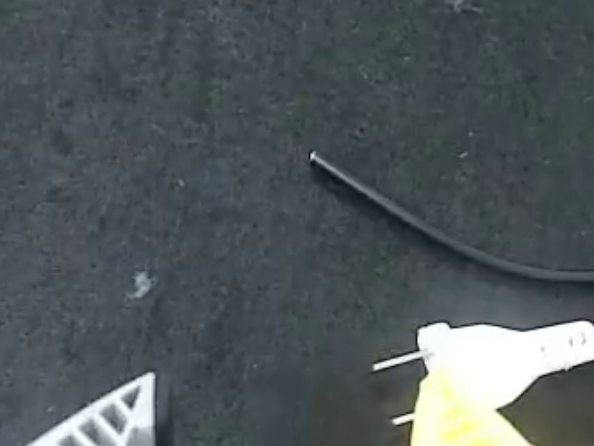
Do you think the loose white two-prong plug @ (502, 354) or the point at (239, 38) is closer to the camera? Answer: The loose white two-prong plug @ (502, 354), it seems.
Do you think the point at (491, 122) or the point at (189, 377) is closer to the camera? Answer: The point at (189, 377), it seems.
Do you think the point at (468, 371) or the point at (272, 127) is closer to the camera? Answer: The point at (468, 371), it seems.
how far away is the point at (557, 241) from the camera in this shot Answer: Estimated at 8.1 inches.
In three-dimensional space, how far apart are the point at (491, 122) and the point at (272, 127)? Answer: Best guess: 2.2 inches.
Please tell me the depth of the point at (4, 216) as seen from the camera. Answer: 7.5 inches, roughly.
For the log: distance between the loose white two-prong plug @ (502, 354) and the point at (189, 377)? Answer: 2.7 inches
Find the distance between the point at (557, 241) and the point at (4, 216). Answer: Approximately 5.3 inches.
